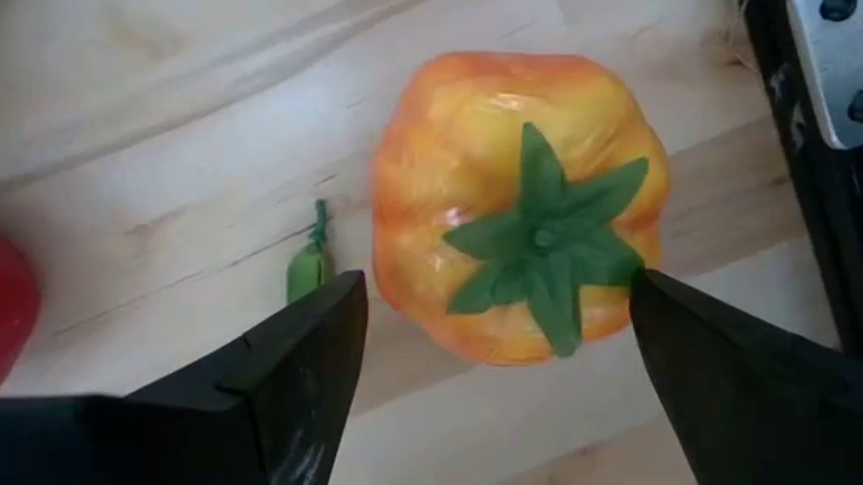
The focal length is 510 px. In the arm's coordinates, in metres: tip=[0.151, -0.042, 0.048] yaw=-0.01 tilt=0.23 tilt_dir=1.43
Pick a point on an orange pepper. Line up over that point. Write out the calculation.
Orange pepper: at (517, 229)
Where the gripper would land: (503, 293)
Gap right in the picture ≈ 0.003 m
Gap up in the picture ≈ 0.014 m
Picture right, in the arm's axes = (cos(yaw), sin(yaw)) = (cos(-0.01), sin(-0.01)) = (1.000, -0.010)
Picture up, in the arm's axes = (-sin(yaw), cos(yaw)) = (0.010, 1.000)
Move = gap right × picture right + gap up × picture up = 0.003 × (1.000, -0.010) + 0.014 × (0.010, 1.000) = (0.003, 0.014) m
Goal = tip + move = (0.151, -0.042) + (0.003, 0.014) = (0.154, -0.028) m
Distance to move = √(0.003² + 0.014²) = 0.014 m
Lined up before moving (within 0.02 m)? 0.014 < 0.02, so yes
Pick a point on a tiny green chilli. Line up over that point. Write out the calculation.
Tiny green chilli: at (308, 268)
Where the gripper would land: (503, 293)
Gap right in the picture ≈ -0.055 m
Gap up in the picture ≈ -0.009 m (as if seen from straight overhead; perspective puts the point's pixel above the landing spot)
Picture right, in the arm's axes = (cos(yaw), sin(yaw)) = (cos(-0.01), sin(-0.01)) = (1.000, -0.010)
Picture up, in the arm's axes = (-sin(yaw), cos(yaw)) = (0.010, 1.000)
Move = gap right × picture right + gap up × picture up = -0.055 × (1.000, -0.010) + (-0.009) × (0.010, 1.000) = (-0.055, -0.008) m
Goal = tip + move = (0.151, -0.042) + (-0.055, -0.008) = (0.096, -0.050) m
Distance to move = √((-0.055)² + (-0.008)²) = 0.056 m
Lined up before moving (within 0.02 m)? 0.056 ≥ 0.02, so no
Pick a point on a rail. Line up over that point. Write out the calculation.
Rail: at (820, 174)
Where the gripper would land: (503, 293)
Gap right in the picture ≈ 0.104 m
Gap up in the picture ≈ 0.023 m
Picture right, in the arm's axes = (cos(yaw), sin(yaw)) = (cos(-0.01), sin(-0.01)) = (1.000, -0.010)
Picture up, in the arm's axes = (-sin(yaw), cos(yaw)) = (0.010, 1.000)
Move = gap right × picture right + gap up × picture up = 0.104 × (1.000, -0.010) + 0.023 × (0.010, 1.000) = (0.104, 0.022) m
Goal = tip + move = (0.151, -0.042) + (0.104, 0.022) = (0.255, -0.020) m
Distance to move = √(0.104² + 0.022²) = 0.106 m
Lined up before moving (within 0.02 m)? 0.106 ≥ 0.02, so no
